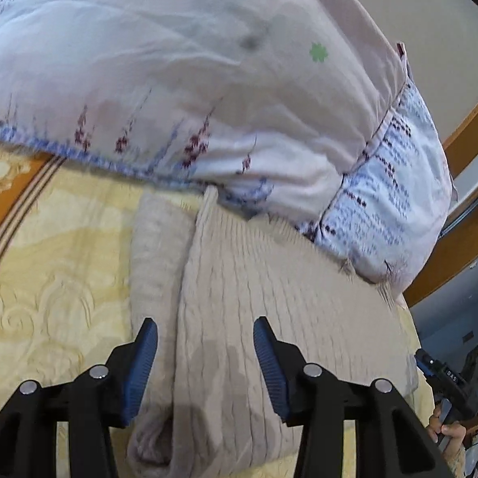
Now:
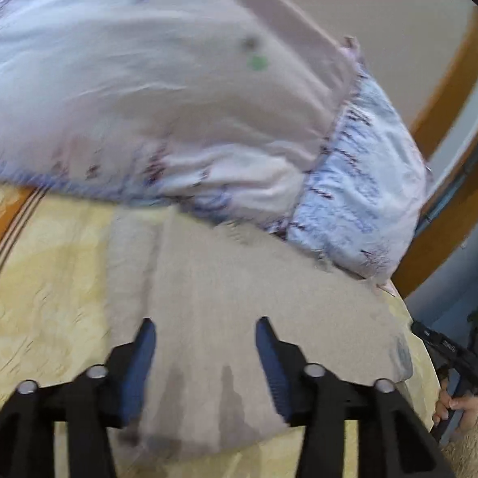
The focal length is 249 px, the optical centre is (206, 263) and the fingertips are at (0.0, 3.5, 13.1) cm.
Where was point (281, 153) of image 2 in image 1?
[323, 151]
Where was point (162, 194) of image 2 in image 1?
[196, 178]
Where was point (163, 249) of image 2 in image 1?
[195, 238]
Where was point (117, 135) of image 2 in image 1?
[156, 106]
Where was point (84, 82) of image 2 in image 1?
[123, 40]
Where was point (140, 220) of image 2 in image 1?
[171, 204]
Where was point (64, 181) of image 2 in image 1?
[86, 152]
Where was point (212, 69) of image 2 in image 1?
[270, 49]
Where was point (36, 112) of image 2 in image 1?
[61, 69]
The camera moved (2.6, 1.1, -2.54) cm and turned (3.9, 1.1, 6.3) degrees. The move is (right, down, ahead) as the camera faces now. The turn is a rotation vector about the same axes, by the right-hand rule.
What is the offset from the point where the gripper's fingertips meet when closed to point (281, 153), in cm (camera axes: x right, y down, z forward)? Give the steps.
In image 1: (323, 151)
Lens distortion: too large to triangulate
Depth by eye ≈ 30.2 cm
Right of the camera ≈ 10.0 cm
Down from the camera ≈ -14.9 cm
Offset = (right, down, depth) − fingertips = (10.0, -14.9, 30.2) − (0.0, 3.5, 13.1) = (10.0, -18.4, 17.1) cm
Would the fingertips close on that exact spot? no
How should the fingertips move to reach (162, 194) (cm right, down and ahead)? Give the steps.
In image 1: (196, 178)
Lens distortion: small
Corrected for the turn = (196, 178) rotated by (-3.9, -1.1, -6.3) degrees = (183, 198)
Shift in x = 183 − 162 = 21 px
Pixels from centre = 183 − 206 = -23 px
Depth = (focal length × move right − pixels from centre × move ahead) / shift = (249 × 2.6 − (-23) × (-2.54)) / 21 = (647.4 − 58.42) / 21 = 588.98 / 21 = 28.0 cm
Right of the camera ≈ -5.2 cm
Down from the camera ≈ -8.1 cm
Offset = (right, down, depth) − fingertips = (-5.2, -8.1, 28.0) − (0.0, 3.5, 13.1) = (-5.2, -11.6, 14.9) cm
Would the fingertips close on that exact spot? no
